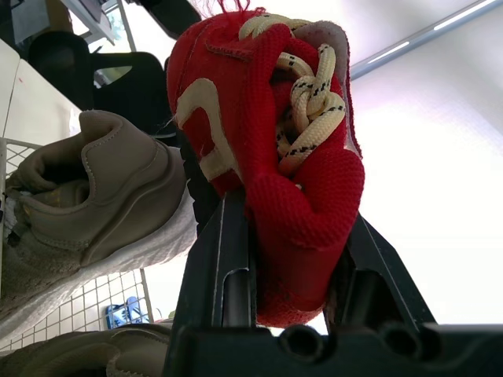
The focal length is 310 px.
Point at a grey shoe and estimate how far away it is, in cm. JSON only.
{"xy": [105, 186], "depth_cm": 16.7}
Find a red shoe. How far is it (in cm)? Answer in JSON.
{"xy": [240, 102], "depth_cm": 7.4}
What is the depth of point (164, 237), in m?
0.20
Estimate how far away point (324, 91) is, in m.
0.07
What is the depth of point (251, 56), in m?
0.07
